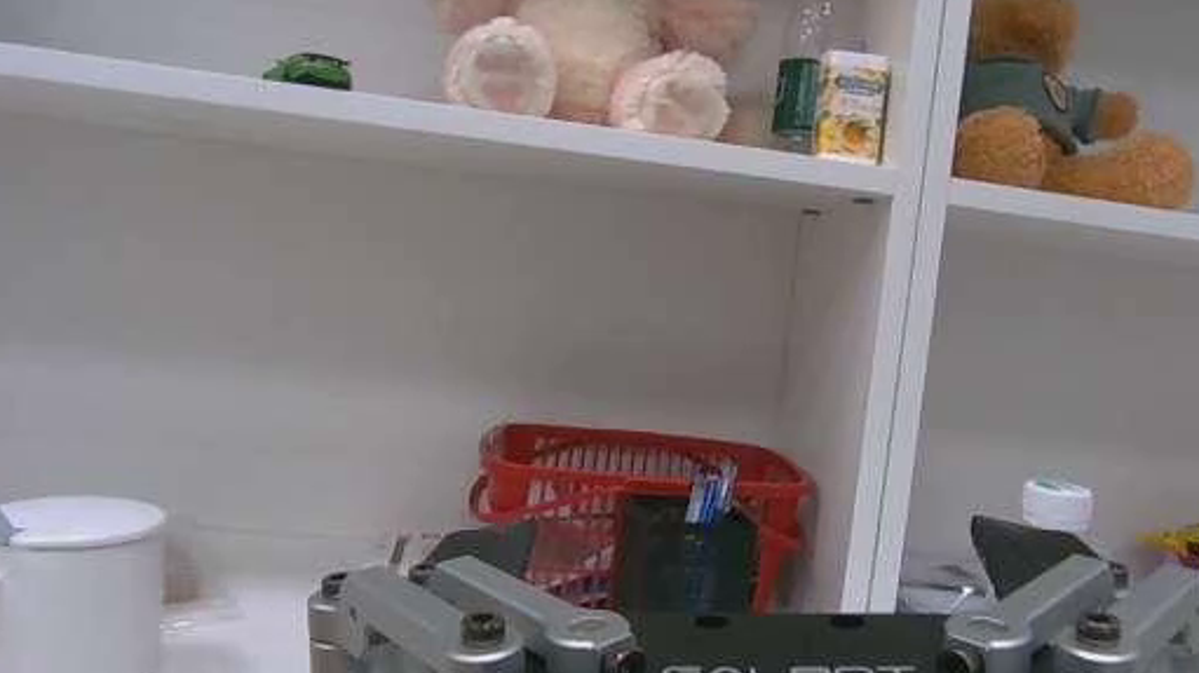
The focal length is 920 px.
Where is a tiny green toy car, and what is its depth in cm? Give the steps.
Location: (308, 69)
Edges: (272, 63), (351, 75)
Size in the image = sqrt((351 - 272)**2 + (75 - 63)**2) = 80 px
Actual size ~ 4.9 cm
Depth = focal length * actual size / size in the image = 920 * 4.9 / 80 = 56.4 cm
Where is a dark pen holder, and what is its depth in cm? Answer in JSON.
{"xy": [683, 549], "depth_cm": 56.5}
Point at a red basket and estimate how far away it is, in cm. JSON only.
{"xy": [639, 479], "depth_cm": 63.5}
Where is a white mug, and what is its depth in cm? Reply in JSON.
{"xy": [64, 608], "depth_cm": 44.8}
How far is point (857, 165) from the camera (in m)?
0.600
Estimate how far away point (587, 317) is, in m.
0.816
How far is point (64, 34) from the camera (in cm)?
73.5
